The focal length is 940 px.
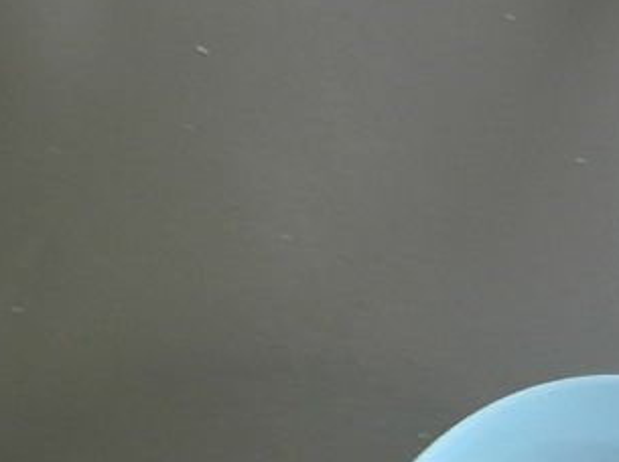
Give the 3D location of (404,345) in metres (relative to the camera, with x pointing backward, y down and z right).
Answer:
(-0.311, 0.038, 0.031)

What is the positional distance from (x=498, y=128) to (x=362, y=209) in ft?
0.26

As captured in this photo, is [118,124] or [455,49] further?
[455,49]

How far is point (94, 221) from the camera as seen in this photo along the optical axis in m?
0.30

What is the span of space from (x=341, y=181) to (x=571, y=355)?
0.327 feet

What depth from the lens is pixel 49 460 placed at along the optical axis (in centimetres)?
25.0

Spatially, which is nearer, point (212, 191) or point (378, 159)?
point (212, 191)

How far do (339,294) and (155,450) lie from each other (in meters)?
0.09

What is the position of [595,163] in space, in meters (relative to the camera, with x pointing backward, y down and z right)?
(-0.391, -0.026, 0.113)

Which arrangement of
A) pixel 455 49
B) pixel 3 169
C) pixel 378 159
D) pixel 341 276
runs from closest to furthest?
pixel 3 169 < pixel 341 276 < pixel 378 159 < pixel 455 49

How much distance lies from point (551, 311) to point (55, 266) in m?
0.17

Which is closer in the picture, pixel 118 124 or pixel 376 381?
pixel 376 381

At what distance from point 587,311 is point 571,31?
5.69 inches

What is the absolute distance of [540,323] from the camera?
33.5 cm

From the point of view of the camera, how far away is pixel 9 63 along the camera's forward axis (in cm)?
32.0

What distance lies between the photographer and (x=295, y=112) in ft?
1.15

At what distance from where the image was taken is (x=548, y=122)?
0.40m

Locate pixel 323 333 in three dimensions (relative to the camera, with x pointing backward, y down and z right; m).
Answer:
(-0.303, 0.033, 0.005)

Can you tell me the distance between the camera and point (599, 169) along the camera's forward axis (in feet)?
1.28

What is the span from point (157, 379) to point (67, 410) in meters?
0.03

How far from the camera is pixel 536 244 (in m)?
0.36

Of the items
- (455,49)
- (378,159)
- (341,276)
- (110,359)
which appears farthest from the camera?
(455,49)

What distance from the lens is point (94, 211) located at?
0.982ft
